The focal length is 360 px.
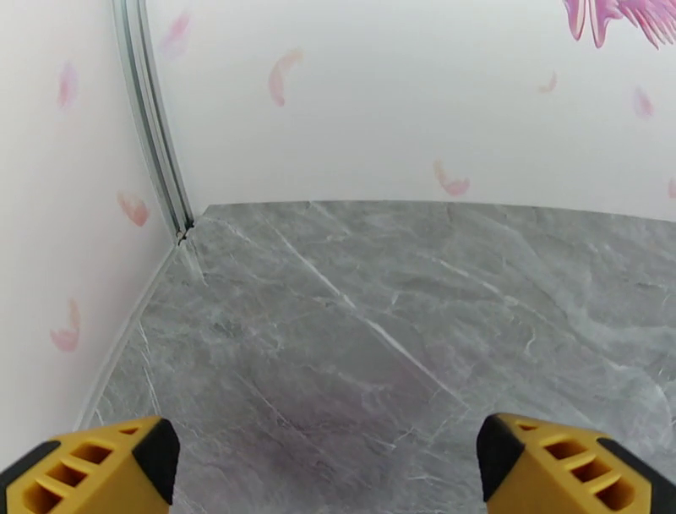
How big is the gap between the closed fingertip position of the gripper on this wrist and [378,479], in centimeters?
16.1

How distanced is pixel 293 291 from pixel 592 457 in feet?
1.067

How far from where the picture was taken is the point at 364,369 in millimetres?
287

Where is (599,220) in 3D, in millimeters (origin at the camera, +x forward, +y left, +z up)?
(429, -426, 74)

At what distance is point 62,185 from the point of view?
27.6cm

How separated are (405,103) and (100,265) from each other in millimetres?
415

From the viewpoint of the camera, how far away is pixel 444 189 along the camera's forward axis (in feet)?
1.536

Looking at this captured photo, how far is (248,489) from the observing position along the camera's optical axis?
211 millimetres

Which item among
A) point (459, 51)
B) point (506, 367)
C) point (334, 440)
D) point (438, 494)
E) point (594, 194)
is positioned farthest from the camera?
point (594, 194)

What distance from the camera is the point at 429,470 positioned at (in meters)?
0.213

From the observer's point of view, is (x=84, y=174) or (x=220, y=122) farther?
(x=220, y=122)

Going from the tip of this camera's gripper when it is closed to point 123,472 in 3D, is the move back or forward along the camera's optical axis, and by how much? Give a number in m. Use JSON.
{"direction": "back", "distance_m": 0.031}

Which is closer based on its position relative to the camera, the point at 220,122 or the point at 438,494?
the point at 438,494

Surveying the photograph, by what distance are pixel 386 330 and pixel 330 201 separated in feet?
0.782

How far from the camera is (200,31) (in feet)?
1.136

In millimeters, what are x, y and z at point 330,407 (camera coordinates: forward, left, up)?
(262, -1, -109)

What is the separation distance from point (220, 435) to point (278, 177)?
0.348 m

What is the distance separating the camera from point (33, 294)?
24.2 cm

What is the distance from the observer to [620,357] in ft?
0.822

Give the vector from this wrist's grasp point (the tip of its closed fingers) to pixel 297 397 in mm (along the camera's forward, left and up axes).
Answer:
(180, 29, -56)

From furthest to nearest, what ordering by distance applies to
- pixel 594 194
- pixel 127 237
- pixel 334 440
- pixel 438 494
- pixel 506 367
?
pixel 594 194 > pixel 127 237 > pixel 506 367 > pixel 334 440 > pixel 438 494

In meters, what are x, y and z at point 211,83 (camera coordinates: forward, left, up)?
(0.394, 0.153, 0.237)

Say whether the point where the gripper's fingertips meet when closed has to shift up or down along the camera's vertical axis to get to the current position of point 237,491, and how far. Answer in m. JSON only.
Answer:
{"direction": "down", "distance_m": 0.113}

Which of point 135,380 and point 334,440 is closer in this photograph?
point 334,440

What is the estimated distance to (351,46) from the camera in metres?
0.359

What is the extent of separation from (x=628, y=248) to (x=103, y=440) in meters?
0.590

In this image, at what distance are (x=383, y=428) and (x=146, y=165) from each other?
17.02 inches
